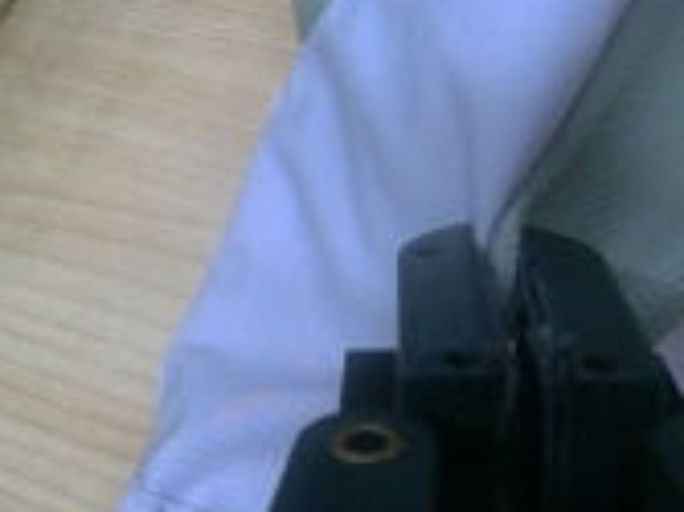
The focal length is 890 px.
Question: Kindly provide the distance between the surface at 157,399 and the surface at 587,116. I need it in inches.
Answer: Close to 4.2in.

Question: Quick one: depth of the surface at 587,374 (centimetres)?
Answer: The depth is 7.5cm.

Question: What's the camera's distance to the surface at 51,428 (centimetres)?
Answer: It's 19.3cm away.

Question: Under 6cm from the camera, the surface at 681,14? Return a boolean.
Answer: false

